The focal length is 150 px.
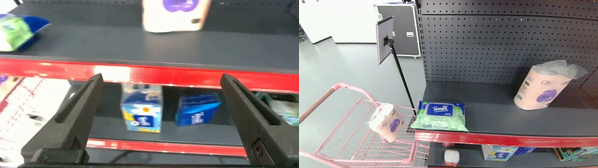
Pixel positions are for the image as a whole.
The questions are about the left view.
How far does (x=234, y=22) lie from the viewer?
16.86 inches

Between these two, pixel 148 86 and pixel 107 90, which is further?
pixel 107 90

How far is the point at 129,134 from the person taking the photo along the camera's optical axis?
0.647m

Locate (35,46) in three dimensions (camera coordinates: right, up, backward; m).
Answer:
(-0.266, 0.087, -0.355)

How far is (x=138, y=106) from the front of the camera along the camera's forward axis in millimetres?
516

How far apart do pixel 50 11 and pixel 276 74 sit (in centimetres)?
65.4

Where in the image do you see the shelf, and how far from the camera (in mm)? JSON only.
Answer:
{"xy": [187, 74], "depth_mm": 308}

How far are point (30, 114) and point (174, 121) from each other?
1.228 m

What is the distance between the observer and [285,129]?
0.247 ft

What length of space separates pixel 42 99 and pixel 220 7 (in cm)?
149.6

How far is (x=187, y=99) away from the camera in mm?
575

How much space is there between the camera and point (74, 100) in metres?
0.094

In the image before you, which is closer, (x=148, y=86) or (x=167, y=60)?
(x=167, y=60)

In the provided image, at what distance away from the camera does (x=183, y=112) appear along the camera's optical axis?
23.01 inches

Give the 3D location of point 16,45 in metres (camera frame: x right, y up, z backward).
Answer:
(-0.277, 0.081, -0.319)

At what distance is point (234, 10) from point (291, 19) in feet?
0.501

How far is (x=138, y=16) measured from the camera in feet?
1.506

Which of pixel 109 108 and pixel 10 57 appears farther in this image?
pixel 109 108
